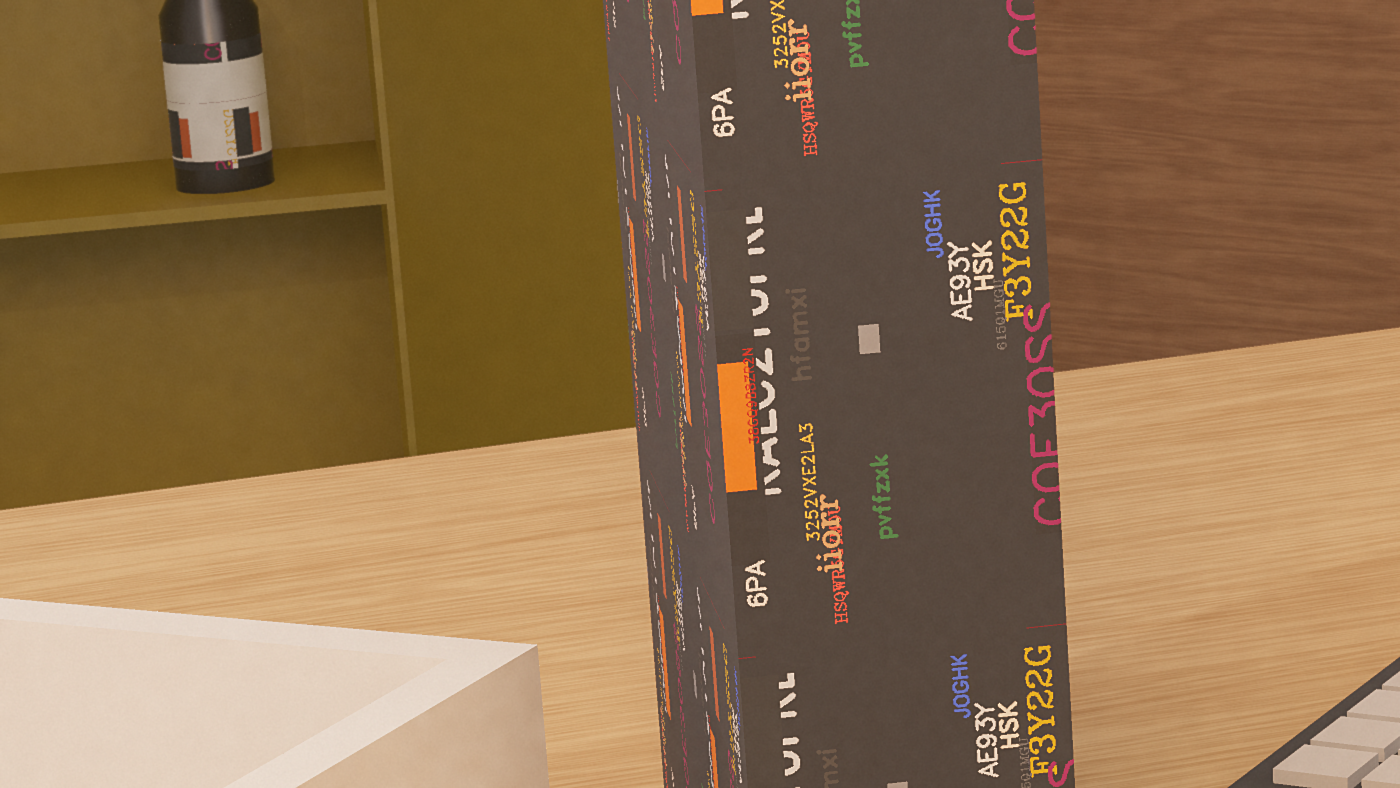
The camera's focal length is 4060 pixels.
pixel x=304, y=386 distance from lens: 2.71 m
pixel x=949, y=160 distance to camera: 0.69 m
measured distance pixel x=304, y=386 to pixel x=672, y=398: 1.95 m
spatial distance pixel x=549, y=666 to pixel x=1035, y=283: 0.30 m
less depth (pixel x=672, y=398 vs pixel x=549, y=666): pixel x=672, y=398
